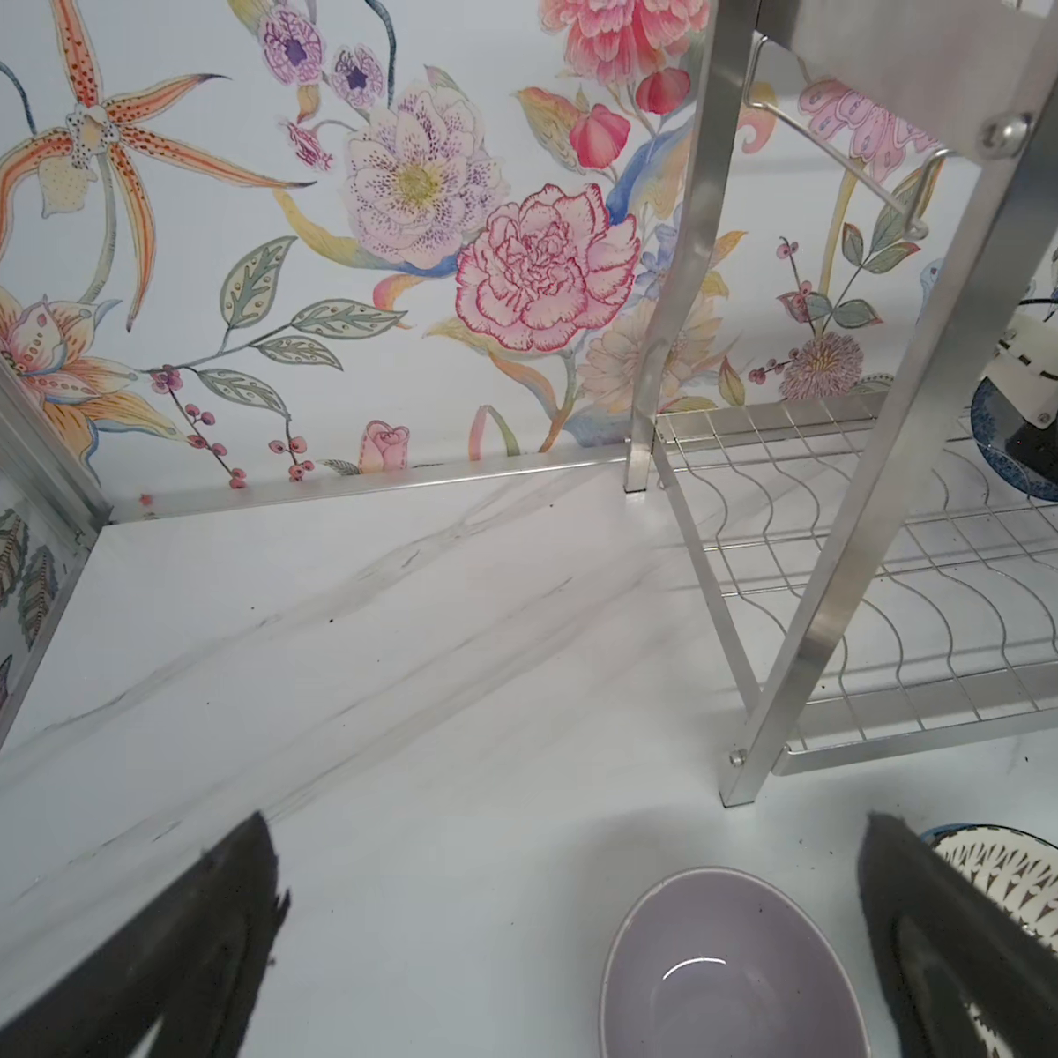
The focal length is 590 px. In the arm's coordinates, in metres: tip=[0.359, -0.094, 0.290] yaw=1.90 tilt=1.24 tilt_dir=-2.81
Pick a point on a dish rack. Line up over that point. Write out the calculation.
Dish rack: at (914, 394)
Where the gripper would land: (564, 1050)
Gap right in the image ≈ 0.100 m
Gap up in the image ≈ 0.111 m
Image right, in the arm's axes = (cos(yaw), sin(yaw)) = (cos(1.90), sin(1.90)) = (-0.323, 0.946)
Image up, in the arm's axes = (-sin(yaw), cos(yaw)) = (-0.946, -0.323)
Move = gap right · image right + gap up · image up = 0.100 · (-0.323, 0.946) + 0.111 · (-0.946, -0.323) = (-0.137, 0.059) m
New position = tip + move = (0.359, -0.094) + (-0.137, 0.059) = (0.222, -0.035) m
Length of the move = √((-0.137)² + 0.059²) = 0.149 m
Lined up to begin with (within 0.02 m)? 0.149 ≥ 0.02, so no
